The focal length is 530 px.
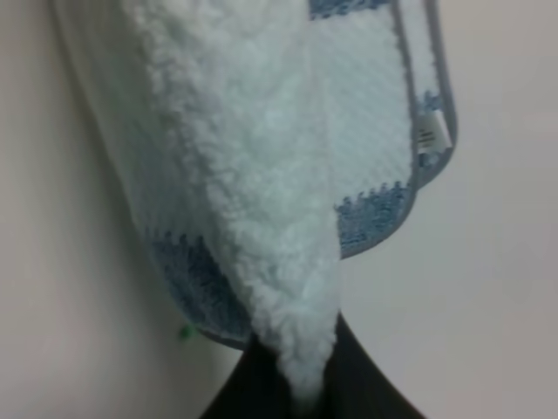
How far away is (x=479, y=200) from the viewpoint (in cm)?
32.4

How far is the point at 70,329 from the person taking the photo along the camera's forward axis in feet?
0.847

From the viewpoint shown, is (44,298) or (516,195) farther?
(516,195)

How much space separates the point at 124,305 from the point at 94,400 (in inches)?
2.02

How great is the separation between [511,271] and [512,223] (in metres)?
0.032

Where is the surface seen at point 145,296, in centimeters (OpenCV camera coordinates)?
(-6.8, 4.3, 26.7)

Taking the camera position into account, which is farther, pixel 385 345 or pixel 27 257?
pixel 385 345

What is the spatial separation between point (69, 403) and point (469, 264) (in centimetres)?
24.0

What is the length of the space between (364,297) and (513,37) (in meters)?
0.167

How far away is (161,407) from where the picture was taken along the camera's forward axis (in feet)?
0.926

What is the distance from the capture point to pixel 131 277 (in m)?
0.262

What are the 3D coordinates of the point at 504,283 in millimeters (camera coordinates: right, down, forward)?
(144, 47, 345)

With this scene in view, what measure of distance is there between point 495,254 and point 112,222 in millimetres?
232

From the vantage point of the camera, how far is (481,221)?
0.328 metres

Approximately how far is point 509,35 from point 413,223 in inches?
4.56

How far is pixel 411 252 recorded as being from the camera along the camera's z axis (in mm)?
316

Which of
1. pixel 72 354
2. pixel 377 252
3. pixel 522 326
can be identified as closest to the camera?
pixel 72 354

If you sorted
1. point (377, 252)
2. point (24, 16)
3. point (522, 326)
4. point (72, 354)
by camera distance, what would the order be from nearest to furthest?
point (24, 16)
point (72, 354)
point (377, 252)
point (522, 326)

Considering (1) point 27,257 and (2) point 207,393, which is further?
(2) point 207,393

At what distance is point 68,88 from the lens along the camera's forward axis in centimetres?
23.6

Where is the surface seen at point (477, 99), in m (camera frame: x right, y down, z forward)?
(0.110, -0.062, 0.300)

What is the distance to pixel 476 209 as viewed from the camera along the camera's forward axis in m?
0.325

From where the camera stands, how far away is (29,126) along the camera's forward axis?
0.770ft
